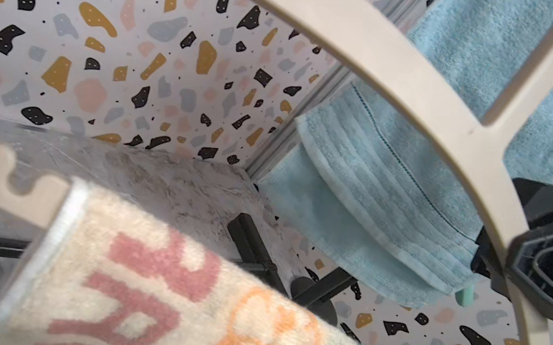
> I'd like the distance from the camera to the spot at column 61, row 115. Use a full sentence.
In this image, the depth of the spot at column 61, row 115 is roughly 53.6 centimetres.
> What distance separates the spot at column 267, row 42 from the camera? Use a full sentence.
Seen from the camera, the spot at column 267, row 42 lies at a depth of 72.3 centimetres.
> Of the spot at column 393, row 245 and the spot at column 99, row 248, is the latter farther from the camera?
nope
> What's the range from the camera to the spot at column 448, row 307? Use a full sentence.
Along the camera's viewing axis, the spot at column 448, row 307 is 77.6 centimetres out.
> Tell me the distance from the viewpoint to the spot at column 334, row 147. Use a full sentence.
The scene depth at the spot at column 334, row 147 is 47.6 centimetres.
